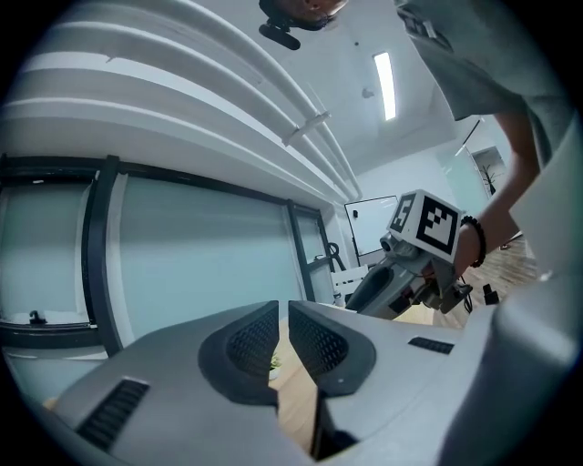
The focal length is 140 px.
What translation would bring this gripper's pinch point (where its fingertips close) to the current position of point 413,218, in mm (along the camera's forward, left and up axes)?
(7, -125, 69)

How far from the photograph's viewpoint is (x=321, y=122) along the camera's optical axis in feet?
2.636

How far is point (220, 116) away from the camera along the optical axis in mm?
644

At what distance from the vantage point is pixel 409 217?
126 millimetres

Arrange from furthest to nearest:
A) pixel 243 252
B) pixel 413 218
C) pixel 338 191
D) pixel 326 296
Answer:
1. pixel 338 191
2. pixel 326 296
3. pixel 243 252
4. pixel 413 218

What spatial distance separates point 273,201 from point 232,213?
562 mm

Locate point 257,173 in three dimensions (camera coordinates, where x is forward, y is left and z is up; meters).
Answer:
(1.011, 0.244, 0.474)

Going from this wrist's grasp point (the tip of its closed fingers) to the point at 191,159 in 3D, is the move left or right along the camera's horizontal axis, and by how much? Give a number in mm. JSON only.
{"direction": "left", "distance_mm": 595}

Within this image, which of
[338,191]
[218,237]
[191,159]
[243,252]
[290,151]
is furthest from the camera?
[338,191]

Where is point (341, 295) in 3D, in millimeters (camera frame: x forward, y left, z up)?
(1154, -485, -572)

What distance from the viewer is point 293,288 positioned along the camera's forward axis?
1435 mm

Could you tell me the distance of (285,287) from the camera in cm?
133.4

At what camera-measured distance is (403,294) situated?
0.120 metres

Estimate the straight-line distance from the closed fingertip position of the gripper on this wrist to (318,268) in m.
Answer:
1.975

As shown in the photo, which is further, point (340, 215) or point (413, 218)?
point (340, 215)

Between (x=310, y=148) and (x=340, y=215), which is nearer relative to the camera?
(x=310, y=148)

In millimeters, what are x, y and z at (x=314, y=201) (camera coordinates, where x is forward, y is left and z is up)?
(1964, -386, 471)

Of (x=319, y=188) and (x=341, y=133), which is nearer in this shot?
(x=319, y=188)

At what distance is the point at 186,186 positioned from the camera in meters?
0.807

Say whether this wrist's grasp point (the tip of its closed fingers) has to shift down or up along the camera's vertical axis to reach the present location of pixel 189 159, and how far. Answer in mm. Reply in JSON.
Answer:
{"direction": "up", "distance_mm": 502}

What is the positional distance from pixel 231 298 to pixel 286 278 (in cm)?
63.7

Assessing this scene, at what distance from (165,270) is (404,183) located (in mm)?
4053

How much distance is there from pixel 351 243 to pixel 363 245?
0.452 m

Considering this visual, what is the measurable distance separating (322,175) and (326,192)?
1.418 feet

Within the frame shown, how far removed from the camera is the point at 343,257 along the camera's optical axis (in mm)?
2184

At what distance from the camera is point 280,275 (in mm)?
1327

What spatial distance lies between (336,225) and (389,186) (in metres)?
1.820
